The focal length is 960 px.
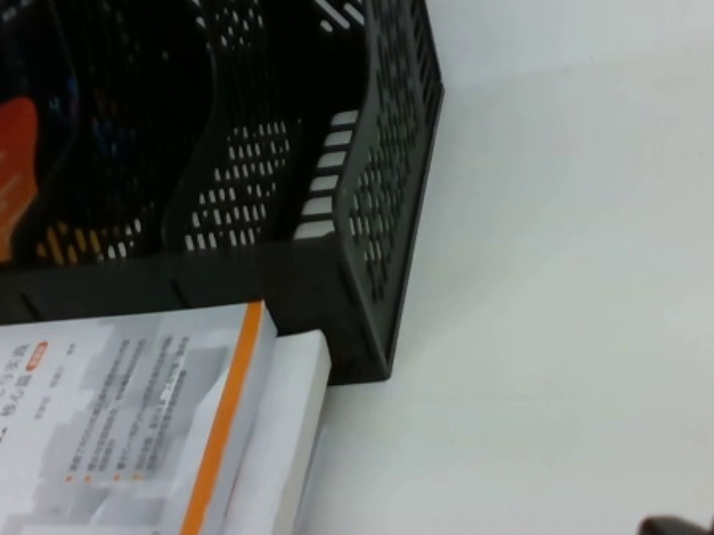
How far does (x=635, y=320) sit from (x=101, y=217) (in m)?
0.30

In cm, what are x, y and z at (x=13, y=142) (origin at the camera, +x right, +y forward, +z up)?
(-17.8, 50.3, 6.5)

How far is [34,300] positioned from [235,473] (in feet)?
0.50

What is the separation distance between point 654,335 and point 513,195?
0.14m

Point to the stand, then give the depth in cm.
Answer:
(370, 195), 47.2 cm

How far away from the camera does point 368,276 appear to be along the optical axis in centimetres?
45.4

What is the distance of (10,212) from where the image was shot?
0.50 m

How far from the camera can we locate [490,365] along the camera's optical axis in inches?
18.06

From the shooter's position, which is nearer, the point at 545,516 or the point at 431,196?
the point at 545,516

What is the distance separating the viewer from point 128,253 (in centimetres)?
57.3

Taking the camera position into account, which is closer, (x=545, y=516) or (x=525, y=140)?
(x=545, y=516)

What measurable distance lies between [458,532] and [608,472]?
66 millimetres

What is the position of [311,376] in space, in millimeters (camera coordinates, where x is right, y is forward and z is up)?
(-20, 427, -49)

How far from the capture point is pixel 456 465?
1.373 feet

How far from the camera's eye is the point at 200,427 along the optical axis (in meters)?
0.40

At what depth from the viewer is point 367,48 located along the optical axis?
481 millimetres

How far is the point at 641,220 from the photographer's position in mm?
510
